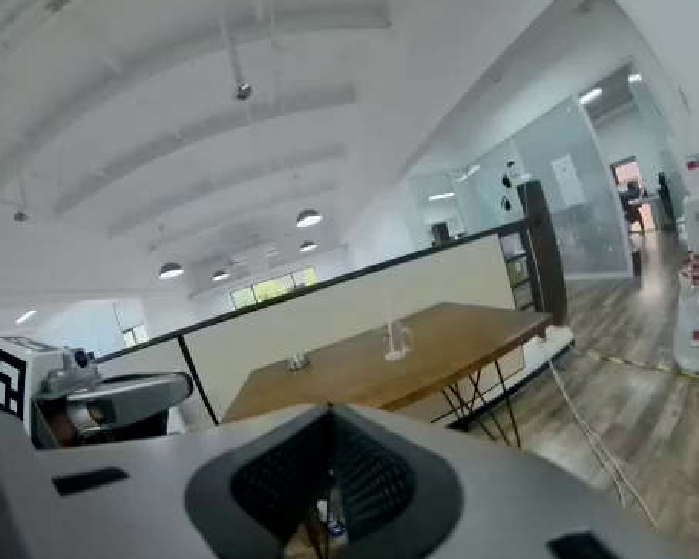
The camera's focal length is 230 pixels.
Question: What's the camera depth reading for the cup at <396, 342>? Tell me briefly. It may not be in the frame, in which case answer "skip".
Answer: From where the picture was taken, the cup at <396, 342> is about 65cm away.

